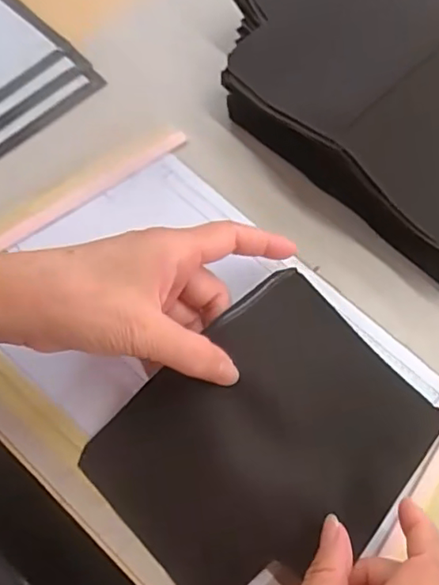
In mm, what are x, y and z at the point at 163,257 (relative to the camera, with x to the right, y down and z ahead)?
(-25, -15, 298)

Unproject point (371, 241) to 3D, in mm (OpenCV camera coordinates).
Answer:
(101, -31, 362)

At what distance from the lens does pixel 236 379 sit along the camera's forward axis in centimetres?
31.7

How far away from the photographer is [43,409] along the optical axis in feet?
1.119

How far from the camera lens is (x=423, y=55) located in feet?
1.182

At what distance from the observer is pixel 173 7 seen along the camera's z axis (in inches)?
18.96

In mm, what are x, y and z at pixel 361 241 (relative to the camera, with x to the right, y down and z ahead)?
(94, -31, 365)

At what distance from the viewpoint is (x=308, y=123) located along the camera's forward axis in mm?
364

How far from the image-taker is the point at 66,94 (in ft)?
1.445

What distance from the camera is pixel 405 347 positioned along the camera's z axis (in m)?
0.336

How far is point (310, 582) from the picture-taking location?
0.833 ft

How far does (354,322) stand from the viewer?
342mm
